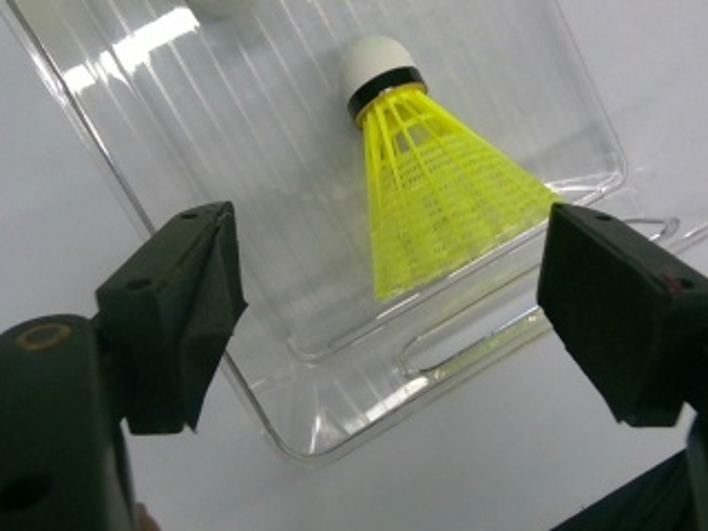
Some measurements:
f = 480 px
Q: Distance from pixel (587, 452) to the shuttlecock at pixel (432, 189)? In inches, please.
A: 5.8 inches
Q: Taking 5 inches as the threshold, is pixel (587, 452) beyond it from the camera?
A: yes
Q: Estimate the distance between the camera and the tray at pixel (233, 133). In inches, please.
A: 6.8 inches
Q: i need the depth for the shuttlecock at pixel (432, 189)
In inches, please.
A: 5.3 inches
